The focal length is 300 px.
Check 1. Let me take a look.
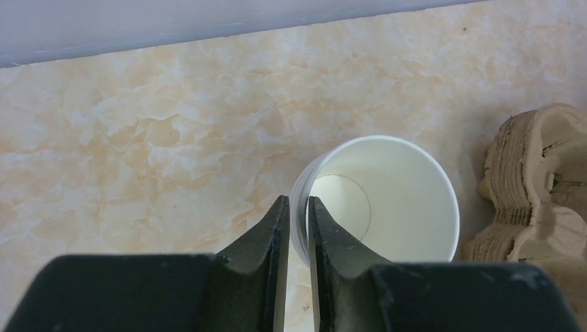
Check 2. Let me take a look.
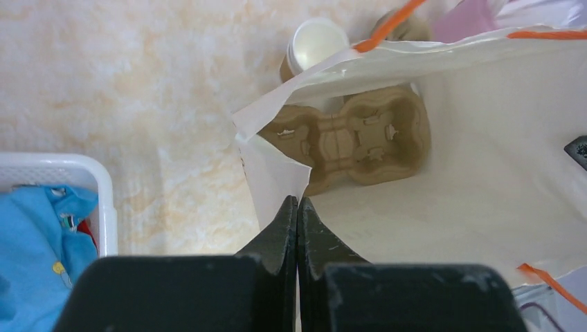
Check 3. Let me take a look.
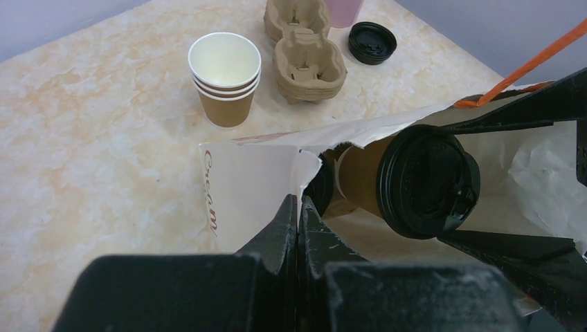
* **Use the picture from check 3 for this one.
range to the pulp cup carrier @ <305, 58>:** 49 centimetres
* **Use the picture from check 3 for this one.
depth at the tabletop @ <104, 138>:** 41 centimetres
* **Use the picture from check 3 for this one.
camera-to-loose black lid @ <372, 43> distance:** 58 centimetres
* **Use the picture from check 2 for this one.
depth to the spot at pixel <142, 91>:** 45 centimetres
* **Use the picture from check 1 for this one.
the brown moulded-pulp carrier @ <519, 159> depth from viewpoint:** 25 centimetres
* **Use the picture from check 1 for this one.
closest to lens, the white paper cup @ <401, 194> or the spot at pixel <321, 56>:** The white paper cup @ <401, 194>
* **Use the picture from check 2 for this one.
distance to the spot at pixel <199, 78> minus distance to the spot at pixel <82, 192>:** 9 centimetres
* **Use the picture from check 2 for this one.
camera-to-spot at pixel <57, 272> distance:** 33 centimetres
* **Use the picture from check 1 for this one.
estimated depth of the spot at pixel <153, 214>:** 25 centimetres
